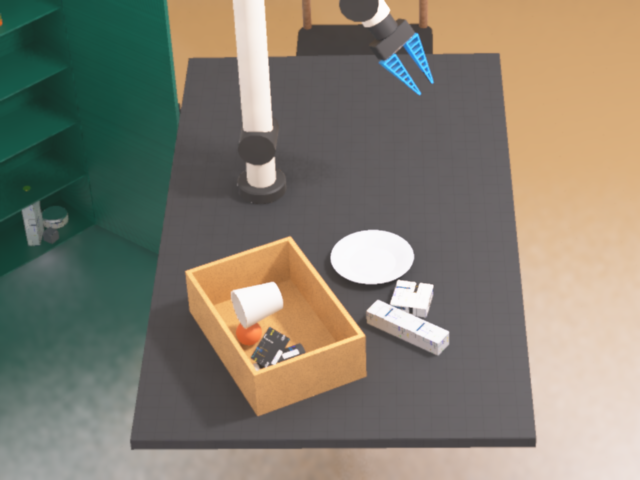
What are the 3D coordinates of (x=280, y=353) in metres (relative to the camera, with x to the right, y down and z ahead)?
(-0.086, 0.247, 3.762)

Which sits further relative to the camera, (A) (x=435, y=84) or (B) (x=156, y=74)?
(B) (x=156, y=74)

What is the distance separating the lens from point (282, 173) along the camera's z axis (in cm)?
429.1

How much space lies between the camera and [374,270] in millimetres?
4041

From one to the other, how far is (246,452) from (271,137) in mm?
1093

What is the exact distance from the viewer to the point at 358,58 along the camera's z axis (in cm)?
473.7

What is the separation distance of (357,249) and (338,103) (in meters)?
0.612

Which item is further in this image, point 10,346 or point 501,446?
point 10,346

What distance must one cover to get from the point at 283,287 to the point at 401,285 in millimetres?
275

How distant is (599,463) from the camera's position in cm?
476.5

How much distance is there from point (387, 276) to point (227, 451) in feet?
3.487

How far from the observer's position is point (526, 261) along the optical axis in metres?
5.436

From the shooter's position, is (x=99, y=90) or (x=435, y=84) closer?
(x=435, y=84)

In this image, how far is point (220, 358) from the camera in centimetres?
383.5

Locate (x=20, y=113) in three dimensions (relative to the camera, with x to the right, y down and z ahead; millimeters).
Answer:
(-939, -396, 5427)

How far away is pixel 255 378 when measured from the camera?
362.3 centimetres

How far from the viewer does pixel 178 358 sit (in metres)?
3.841
